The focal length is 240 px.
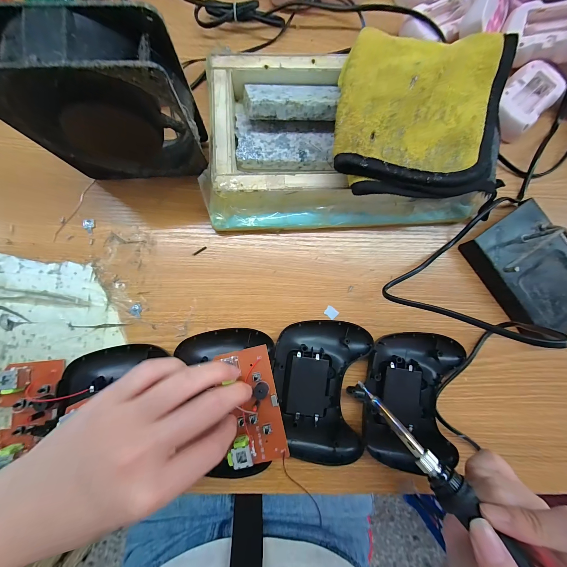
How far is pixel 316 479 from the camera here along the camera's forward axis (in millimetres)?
224

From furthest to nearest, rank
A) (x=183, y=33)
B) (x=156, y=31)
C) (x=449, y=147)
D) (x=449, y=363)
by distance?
(x=183, y=33), (x=449, y=363), (x=449, y=147), (x=156, y=31)

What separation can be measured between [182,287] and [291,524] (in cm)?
29.5

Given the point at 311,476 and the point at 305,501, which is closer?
the point at 311,476

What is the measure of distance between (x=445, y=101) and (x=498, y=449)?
1.097 ft

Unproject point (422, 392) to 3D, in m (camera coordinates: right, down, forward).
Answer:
(0.134, 0.104, 0.231)

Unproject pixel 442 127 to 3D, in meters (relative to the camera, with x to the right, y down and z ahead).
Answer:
(0.136, -0.134, 0.206)

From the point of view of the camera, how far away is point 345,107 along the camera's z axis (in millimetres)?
194

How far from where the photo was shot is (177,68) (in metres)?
0.171

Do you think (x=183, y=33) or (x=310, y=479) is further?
(x=183, y=33)

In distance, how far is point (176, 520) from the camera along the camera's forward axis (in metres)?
0.277

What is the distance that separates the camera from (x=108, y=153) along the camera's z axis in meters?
0.214

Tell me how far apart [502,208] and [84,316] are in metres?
0.457

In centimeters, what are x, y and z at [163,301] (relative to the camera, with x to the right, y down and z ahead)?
(-11.8, 1.8, 23.7)

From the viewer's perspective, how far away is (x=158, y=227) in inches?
9.68

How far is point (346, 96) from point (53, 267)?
30.7 centimetres

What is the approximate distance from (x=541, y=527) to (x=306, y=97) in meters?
0.333

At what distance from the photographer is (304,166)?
0.790ft

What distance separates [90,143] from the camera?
0.200 m

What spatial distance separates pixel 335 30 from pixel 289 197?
0.223 meters

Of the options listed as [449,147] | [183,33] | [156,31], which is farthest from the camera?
[183,33]

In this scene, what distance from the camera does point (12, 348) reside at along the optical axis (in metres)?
0.223

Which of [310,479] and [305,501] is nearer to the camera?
[310,479]
